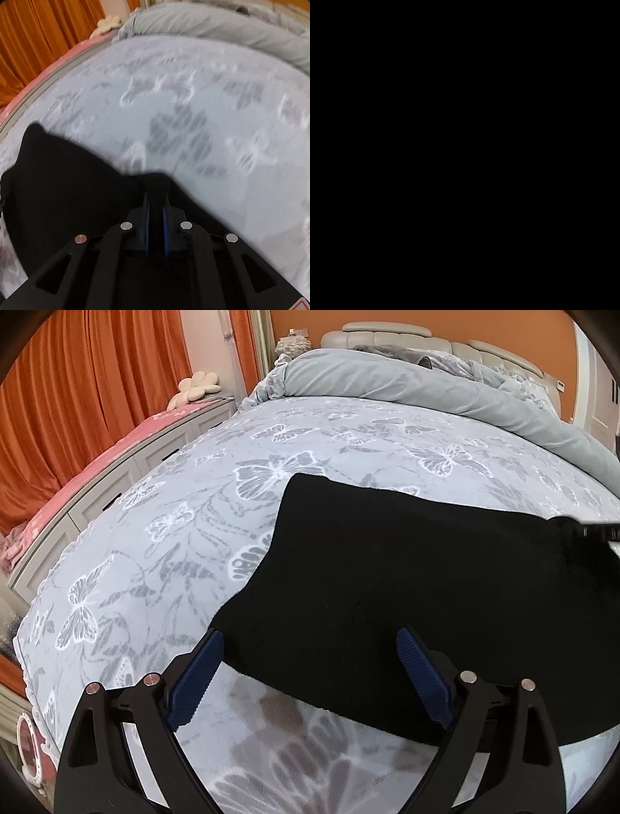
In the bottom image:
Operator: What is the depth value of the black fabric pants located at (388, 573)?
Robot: Depth: 15.6 cm.
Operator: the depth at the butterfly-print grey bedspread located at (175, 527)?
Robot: Around 25.0 cm.
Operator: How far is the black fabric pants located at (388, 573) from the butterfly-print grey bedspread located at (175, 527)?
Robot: Around 23.7 cm, point to point.
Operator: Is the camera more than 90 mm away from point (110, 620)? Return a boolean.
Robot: true
